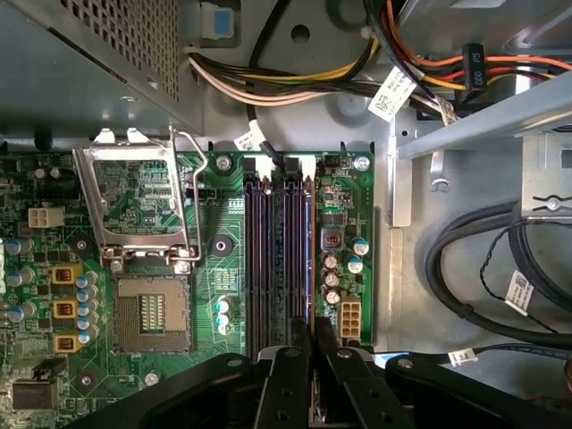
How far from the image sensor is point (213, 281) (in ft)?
0.616

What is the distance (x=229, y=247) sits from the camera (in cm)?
18.6

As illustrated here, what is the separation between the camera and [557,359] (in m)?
0.201

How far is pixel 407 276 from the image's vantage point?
20.2 cm

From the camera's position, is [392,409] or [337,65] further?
[337,65]

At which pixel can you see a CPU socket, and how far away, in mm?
[153, 313], 188 mm

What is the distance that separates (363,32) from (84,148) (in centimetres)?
13.8

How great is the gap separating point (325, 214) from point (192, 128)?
0.079 meters

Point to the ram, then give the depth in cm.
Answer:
(310, 251), 17.4 cm

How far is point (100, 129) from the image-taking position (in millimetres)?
167

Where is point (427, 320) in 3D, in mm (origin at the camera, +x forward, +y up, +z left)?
(203, -59, -81)

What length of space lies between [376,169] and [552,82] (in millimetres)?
117

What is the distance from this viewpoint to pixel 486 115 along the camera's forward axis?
0.101 metres

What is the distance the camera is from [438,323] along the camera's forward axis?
0.666 feet

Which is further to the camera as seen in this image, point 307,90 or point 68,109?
point 307,90

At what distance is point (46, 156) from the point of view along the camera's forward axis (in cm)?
18.3

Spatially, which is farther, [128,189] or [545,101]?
[128,189]

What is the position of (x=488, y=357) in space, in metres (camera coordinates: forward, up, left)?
(0.203, -0.080, -0.117)

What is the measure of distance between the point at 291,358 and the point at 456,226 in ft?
0.428
